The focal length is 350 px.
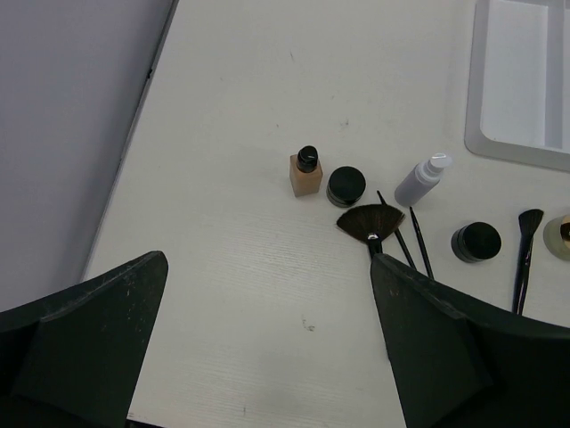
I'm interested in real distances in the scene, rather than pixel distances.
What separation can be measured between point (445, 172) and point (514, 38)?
0.24m

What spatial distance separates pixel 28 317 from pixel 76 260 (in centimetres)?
46.4

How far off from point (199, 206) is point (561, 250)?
0.44 metres

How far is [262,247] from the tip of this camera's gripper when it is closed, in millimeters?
285

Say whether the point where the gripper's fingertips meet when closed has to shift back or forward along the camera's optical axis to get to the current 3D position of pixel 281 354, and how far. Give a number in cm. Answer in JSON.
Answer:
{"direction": "forward", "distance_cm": 25.3}

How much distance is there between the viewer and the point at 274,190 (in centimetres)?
45.1

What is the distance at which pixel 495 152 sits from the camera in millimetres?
444

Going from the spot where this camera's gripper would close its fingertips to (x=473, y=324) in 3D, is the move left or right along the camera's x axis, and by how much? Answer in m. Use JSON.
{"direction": "right", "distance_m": 0.046}

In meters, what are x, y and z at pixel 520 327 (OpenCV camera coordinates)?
(0.048, 0.022, 0.069)

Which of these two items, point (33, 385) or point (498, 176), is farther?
point (498, 176)

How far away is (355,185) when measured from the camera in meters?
0.42

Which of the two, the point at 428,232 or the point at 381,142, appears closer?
the point at 428,232

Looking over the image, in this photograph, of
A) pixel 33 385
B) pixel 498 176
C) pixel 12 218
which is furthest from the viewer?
pixel 498 176

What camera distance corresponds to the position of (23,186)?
37.4 cm

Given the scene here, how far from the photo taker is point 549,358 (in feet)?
0.17

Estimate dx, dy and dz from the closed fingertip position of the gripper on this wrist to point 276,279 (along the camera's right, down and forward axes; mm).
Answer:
(-1, 55, 274)

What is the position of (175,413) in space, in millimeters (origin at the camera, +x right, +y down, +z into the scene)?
(-120, 219, 391)

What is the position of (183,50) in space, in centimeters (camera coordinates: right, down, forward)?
(-14.5, -25.0, 51.0)

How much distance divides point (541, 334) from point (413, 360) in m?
0.05

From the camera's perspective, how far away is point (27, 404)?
0.230ft

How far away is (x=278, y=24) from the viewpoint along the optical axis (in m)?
0.52

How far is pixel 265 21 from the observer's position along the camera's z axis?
1.700ft

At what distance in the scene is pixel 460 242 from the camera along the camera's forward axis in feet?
1.33

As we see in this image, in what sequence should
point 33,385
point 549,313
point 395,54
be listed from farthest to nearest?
point 395,54 → point 549,313 → point 33,385

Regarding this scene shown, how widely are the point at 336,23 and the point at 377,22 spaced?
6.1 cm

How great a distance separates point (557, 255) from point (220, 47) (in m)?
0.53

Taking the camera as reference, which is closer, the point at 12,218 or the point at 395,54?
the point at 12,218
